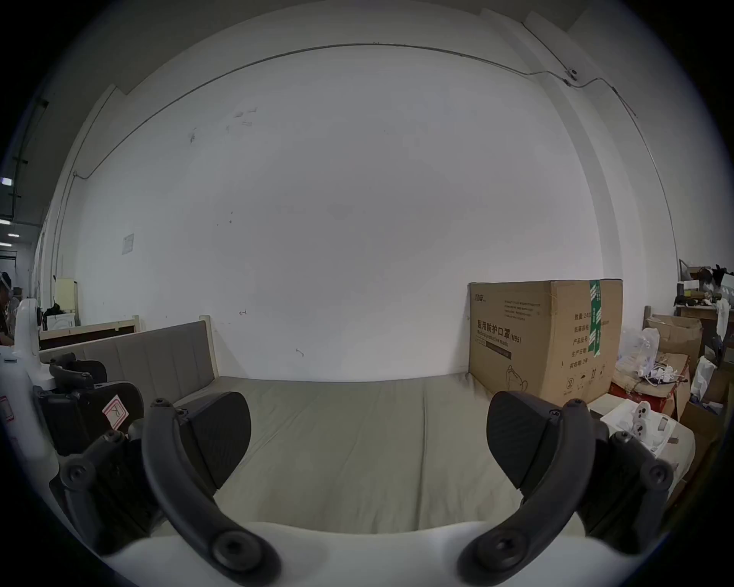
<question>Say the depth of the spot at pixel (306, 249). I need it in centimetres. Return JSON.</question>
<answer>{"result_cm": 110.7}</answer>
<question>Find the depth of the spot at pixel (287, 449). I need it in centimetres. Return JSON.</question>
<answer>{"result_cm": 53.3}</answer>
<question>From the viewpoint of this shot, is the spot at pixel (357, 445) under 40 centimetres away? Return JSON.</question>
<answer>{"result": false}</answer>
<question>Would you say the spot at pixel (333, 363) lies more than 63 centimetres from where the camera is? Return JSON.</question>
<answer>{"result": true}</answer>
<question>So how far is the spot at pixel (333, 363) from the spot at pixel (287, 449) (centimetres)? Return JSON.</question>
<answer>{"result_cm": 59.8}</answer>
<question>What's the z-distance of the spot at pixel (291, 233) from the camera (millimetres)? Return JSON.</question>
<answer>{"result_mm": 1105}</answer>
